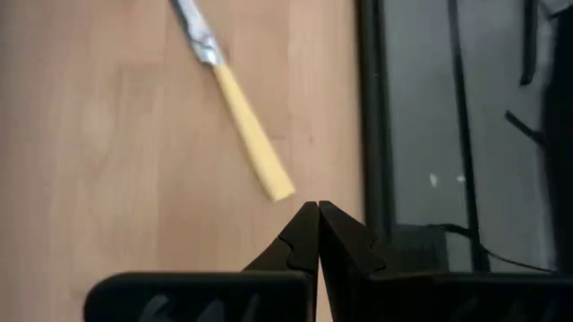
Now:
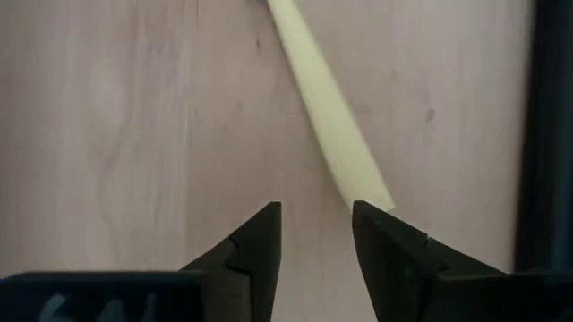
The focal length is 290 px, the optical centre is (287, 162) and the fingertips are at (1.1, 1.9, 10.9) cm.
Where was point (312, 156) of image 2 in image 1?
[242, 166]
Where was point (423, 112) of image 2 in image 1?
[307, 137]
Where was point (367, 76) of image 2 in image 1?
[275, 116]
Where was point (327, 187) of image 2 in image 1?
[253, 186]
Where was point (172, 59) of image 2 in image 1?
[148, 100]
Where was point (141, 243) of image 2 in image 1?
[122, 233]
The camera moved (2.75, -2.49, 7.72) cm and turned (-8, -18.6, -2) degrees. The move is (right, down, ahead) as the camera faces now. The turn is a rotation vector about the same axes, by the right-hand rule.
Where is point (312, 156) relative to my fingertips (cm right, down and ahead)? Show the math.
Match in image 1: (242, 166)
Lens distortion: small
Without the rotation = (242, 166) rotated by (8, 18.6, 2) degrees = (338, 125)
Parallax in y = 125 - 156 = -31 px
Pixels from centre = 125 - 162 = -37 px
Depth = (focal length * move down - pixels from centre * move ahead) / parallax = (290 * (-2.49) - (-37) * 7.72) / (-31) = (-722.1 - (-285.64)) / (-31) = -436.46 / (-31) = 14.1 cm
Right of the camera = (x - centre x) * depth / focal length = (312 - 287) * 14.1 / 290 = 1.2 cm
Down from the camera = (y - centre y) * depth / focal length = (156 - 162) * 14.1 / 290 = -0.3 cm
From the fingertips = (right, down, depth) - fingertips = (1.2, -0.3, 14.1) - (1.1, 1.9, 10.9) = (0.1, -2.2, 3.2) cm
Would closing now pinch that exact spot? no
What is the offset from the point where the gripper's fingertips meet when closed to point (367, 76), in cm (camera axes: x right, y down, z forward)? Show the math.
Match in image 1: (275, 116)
Lens distortion: small
Without the rotation = (275, 116) rotated by (8, 18.6, 2) degrees = (375, 71)
Parallax in x = 375 - 367 = 8 px, too small to triangulate
Depth by eye ~ 14.0 cm
Right of the camera = (x - centre x) * depth / focal length = (367 - 287) * 14.0 / 290 = 3.9 cm
Down from the camera = (y - centre y) * depth / focal length = (76 - 162) * 14.0 / 290 = -4.2 cm
From the fingertips = (right, down, depth) - fingertips = (3.9, -4.2, 14.0) - (1.1, 1.9, 10.9) = (2.8, -6.1, 3.1) cm
Would closing now pinch that exact spot? no
